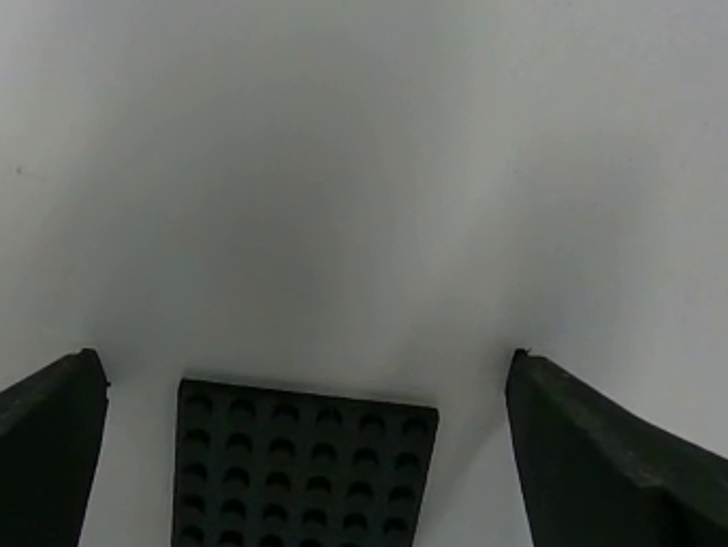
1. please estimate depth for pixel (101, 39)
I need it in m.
0.125m.
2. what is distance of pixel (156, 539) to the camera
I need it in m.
0.169m.
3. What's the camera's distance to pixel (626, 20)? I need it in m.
0.124m.
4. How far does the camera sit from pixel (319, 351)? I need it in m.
0.149m.
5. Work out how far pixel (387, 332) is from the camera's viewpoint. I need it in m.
0.147m.
